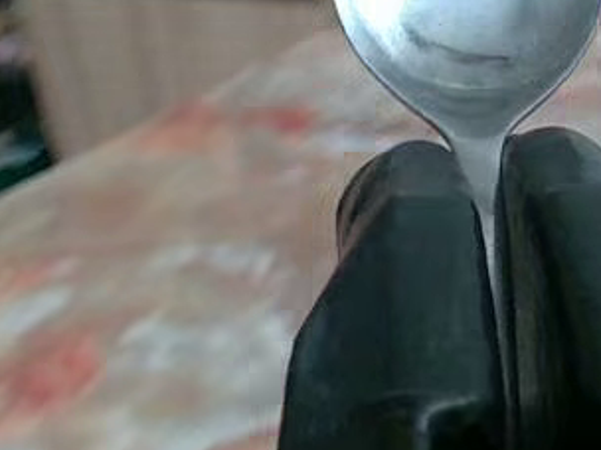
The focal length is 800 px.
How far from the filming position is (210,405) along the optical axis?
32.0cm

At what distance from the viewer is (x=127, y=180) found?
50.8 centimetres

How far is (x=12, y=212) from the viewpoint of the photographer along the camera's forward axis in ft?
1.59

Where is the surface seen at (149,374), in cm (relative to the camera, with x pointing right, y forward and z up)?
(-6.3, 34.0, -6.2)

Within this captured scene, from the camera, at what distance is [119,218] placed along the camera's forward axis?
46.4 centimetres

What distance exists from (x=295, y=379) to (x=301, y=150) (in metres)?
0.45

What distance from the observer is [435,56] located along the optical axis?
0.354 feet

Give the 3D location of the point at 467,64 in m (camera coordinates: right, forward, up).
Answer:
(0.023, 0.107, 0.023)

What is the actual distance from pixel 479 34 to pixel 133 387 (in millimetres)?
262

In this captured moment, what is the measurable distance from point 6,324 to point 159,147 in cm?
19.9

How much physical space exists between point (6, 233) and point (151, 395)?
0.595ft

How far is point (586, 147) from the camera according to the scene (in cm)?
9.5

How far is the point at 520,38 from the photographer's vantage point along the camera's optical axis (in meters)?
0.11

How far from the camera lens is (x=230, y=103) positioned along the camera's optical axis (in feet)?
2.02

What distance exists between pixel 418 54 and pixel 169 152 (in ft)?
1.47

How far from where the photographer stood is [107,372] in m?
0.34

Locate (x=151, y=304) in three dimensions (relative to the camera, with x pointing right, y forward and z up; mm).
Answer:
(-70, 384, -37)
